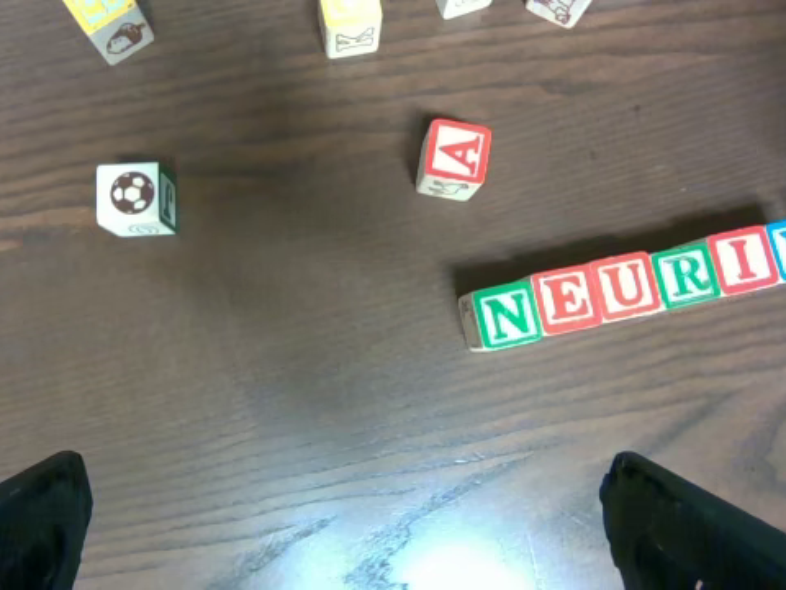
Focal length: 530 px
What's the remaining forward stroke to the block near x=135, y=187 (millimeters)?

Approx. 180 mm

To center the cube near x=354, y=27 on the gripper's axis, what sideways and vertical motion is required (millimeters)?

7 mm to the right, 76 mm up

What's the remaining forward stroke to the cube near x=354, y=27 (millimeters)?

Approx. 232 mm

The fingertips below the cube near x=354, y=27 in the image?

Yes

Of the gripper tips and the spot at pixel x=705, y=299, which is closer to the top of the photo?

The spot at pixel x=705, y=299

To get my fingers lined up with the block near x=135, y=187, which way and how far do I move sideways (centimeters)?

9.8 cm to the left

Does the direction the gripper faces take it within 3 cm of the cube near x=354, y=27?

No

